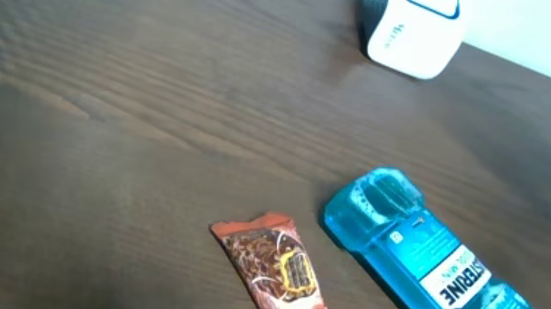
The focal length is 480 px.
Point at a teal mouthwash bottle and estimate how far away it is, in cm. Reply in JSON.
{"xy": [434, 277], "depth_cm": 27.7}
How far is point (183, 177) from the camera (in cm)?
30.4
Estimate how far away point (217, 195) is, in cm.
30.4
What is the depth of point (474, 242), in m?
0.364
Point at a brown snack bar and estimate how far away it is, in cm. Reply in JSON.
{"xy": [263, 245], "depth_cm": 26.7}
